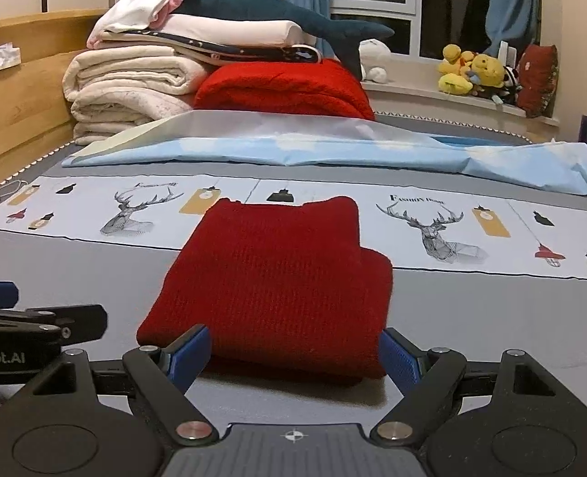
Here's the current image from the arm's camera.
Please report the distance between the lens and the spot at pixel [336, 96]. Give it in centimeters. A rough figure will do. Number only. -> 96
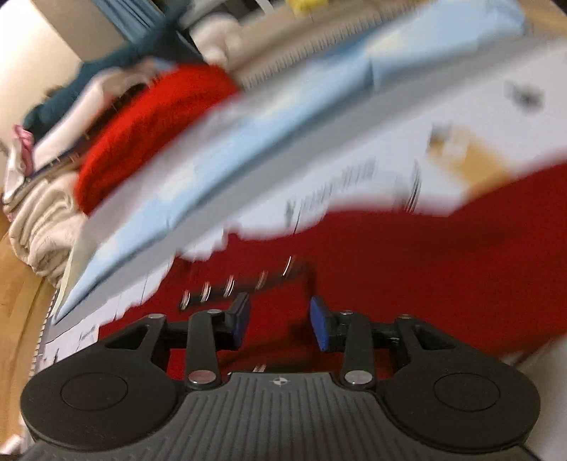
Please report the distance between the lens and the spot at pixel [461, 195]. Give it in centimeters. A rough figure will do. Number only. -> 21
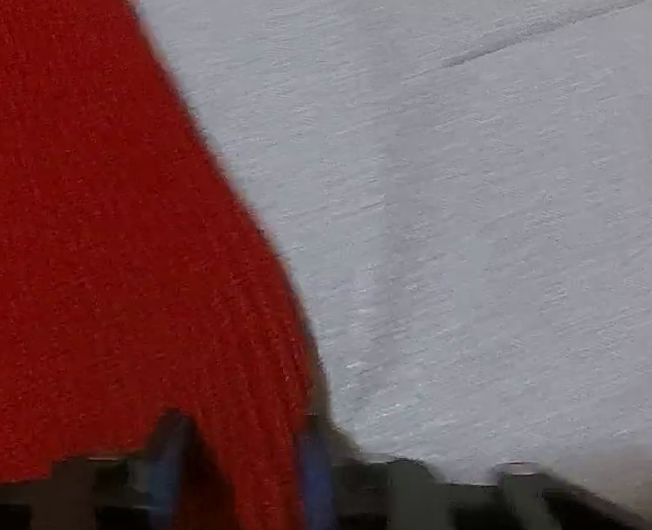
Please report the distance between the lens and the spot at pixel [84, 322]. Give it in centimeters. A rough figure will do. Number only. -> 16
